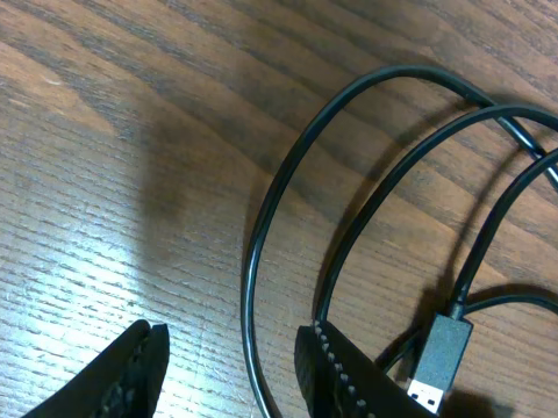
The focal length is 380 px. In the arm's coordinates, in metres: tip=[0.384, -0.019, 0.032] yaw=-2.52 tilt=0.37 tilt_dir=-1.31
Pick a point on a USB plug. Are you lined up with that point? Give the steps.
USB plug: at (437, 362)
Going straight down, the gripper lands at: (215, 290)
Gap right in the image ≈ 0.082 m
Gap up in the image ≈ -0.028 m
Image right, in the arm's axes = (cos(yaw), sin(yaw)) = (cos(-2.52), sin(-2.52)) = (-0.813, -0.582)
Image up, in the arm's axes = (-sin(yaw), cos(yaw)) = (0.582, -0.813)
Move = gap right * image right + gap up * image up = 0.082 * (-0.813, -0.582) + (-0.028) * (0.582, -0.813) = (-0.083, -0.025) m
New position = tip + move = (0.384, -0.019) + (-0.083, -0.025) = (0.301, -0.044) m
Distance to move = sqrt((-0.083)^2 + (-0.025)^2) = 0.087 m
Lined up (within 0.02 m)? 0.087 >= 0.02, so no
